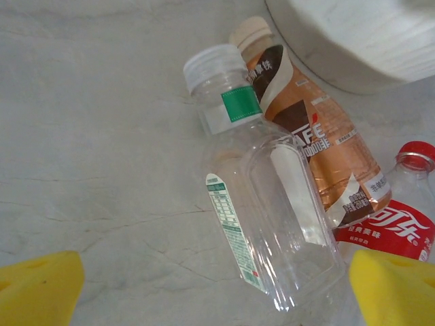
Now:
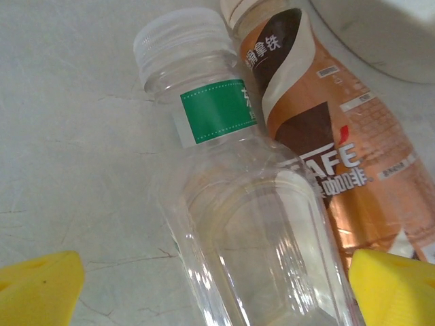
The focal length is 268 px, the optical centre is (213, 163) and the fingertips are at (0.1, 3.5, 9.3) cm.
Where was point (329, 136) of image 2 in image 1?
[305, 120]
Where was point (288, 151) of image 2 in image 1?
[282, 130]
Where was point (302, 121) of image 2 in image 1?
[289, 112]
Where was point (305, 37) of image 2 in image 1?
[286, 62]
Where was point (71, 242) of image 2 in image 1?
[137, 200]
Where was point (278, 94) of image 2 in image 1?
[272, 97]
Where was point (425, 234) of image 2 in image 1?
[364, 175]
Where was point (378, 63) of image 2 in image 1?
[331, 79]
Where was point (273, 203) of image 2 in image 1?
[277, 162]
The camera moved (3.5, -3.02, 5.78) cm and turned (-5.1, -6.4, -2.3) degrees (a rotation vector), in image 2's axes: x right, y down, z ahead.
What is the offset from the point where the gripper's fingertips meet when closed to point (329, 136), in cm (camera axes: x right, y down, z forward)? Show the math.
In image 1: (305, 120)
Lens distortion: small
Corrected for the turn = (305, 120) rotated by (5.1, 6.4, 2.3) degrees = (344, 97)
Parallax in y = 97 - 136 = -39 px
Pixels from centre = 97 - 163 = -66 px
Depth = (focal length · move down - pixels from centre · move ahead) / parallax = (268 · (-3.02) - (-66) · 5.78) / (-39) = (-809.36 - (-381.48)) / (-39) = -427.88 / (-39) = 11.0 cm
Right of the camera = (x - centre x) · depth / focal length = (329 - 213) · 11.0 / 268 = 4.8 cm
Down from the camera = (y - centre y) · depth / focal length = (136 - 163) · 11.0 / 268 = -1.1 cm
Offset = (right, down, depth) - fingertips = (4.8, -1.1, 11.0) - (0.1, 3.5, 9.3) = (4.7, -4.6, 1.7) cm
Would the fingertips close on that exact spot? no
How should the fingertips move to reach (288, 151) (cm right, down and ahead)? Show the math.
In image 1: (282, 130)
Lens distortion: small
Corrected for the turn = (282, 130) rotated by (5.1, 6.4, 2.3) degrees = (318, 107)
Parallax in y = 107 - 151 = -44 px
Pixels from centre = 107 - 163 = -56 px
Depth = (focal length · move down - pixels from centre · move ahead) / parallax = (268 · (-3.02) - (-56) · 5.78) / (-44) = (-809.36 - (-323.68)) / (-44) = -485.68 / (-44) = 11.0 cm
Right of the camera = (x - centre x) · depth / focal length = (288 - 213) · 11.0 / 268 = 3.1 cm
Down from the camera = (y - centre y) · depth / focal length = (151 - 163) · 11.0 / 268 = -0.5 cm
Offset = (right, down, depth) - fingertips = (3.1, -0.5, 11.0) - (0.1, 3.5, 9.3) = (3.0, -4.0, 1.7) cm
Would the fingertips close on that exact spot? no
